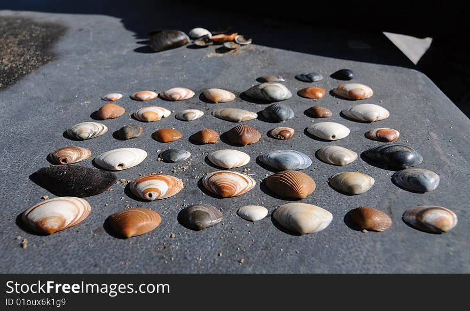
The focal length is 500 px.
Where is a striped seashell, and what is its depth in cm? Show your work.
Location: (56, 214)
Edge pixels: (23, 222), (91, 207)
Apparent size = √((91 - 23)² + (222 - 207)²) = 70 px
Real size ≈ 4.0 cm
Distance from the camera = focal length · real size / apparent size = 500 · 4.0 / 70 = 28.6 cm
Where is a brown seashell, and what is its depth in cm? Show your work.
Location: (134, 222)
Edge pixels: (109, 224), (161, 219)
Apparent size = √((161 - 109)² + (224 - 219)²) = 52 px
Real size ≈ 3.0 cm
Distance from the camera = focal length · real size / apparent size = 500 · 3.0 / 52 = 28.8 cm
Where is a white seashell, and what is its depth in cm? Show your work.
Location: (120, 158)
Edge pixels: (94, 162), (146, 155)
Apparent size = √((146 - 94)² + (162 - 155)²) = 52 px
Real size ≈ 3.5 cm
Distance from the camera = focal length · real size / apparent size = 500 · 3.5 / 52 = 33.7 cm
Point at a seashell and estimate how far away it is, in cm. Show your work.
Location: (74, 180)
Edge pixels: (34, 177), (114, 182)
Apparent size = √((114 - 34)² + (182 - 177)²) = 80 px
Real size ≈ 5.0 cm
Distance from the camera = focal length · real size / apparent size = 500 · 5.0 / 80 = 31.2 cm
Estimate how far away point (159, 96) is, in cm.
42.6
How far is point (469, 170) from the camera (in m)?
0.34
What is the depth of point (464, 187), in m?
0.32
